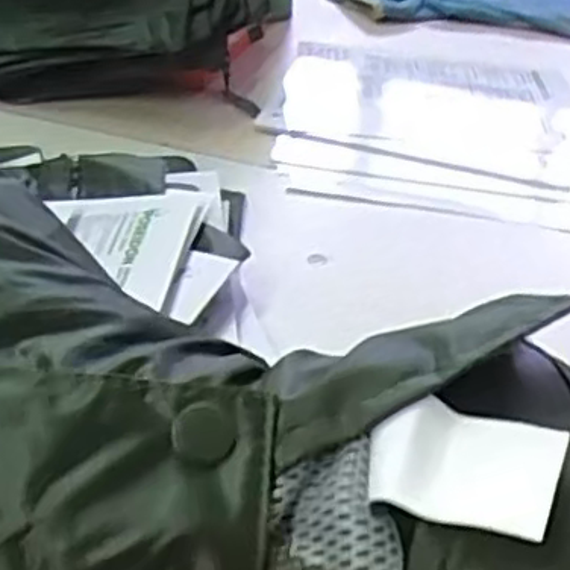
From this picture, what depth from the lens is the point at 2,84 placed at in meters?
0.838

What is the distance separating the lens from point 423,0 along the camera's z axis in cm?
117.5

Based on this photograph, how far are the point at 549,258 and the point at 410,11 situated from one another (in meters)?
0.540

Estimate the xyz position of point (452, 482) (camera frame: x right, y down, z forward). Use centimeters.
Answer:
(3.6, 4.2, 19.6)

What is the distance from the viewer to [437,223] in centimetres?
74.6

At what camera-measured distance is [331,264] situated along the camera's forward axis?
0.682m

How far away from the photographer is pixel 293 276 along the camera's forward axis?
666mm

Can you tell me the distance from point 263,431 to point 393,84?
0.897 meters

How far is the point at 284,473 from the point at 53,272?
8.0 centimetres

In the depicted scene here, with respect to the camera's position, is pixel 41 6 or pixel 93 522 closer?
pixel 93 522

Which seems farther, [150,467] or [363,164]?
[363,164]

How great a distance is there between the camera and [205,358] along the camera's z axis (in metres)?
0.231

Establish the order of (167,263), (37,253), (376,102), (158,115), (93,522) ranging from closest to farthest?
(93,522) → (37,253) → (167,263) → (158,115) → (376,102)

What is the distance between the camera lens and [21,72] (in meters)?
0.831

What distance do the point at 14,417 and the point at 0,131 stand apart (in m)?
0.700

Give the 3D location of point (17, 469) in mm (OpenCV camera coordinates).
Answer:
(-57, 39, 198)

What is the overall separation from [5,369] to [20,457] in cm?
2.1

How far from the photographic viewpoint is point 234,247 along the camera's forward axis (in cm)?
61.8

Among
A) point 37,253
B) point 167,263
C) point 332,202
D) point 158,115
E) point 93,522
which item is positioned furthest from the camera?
point 158,115

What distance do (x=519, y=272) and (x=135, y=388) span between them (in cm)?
55.2

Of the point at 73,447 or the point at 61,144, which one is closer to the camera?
the point at 73,447

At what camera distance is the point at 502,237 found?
731 millimetres

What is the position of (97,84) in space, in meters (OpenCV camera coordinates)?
(-0.169, -0.182, 0.839)
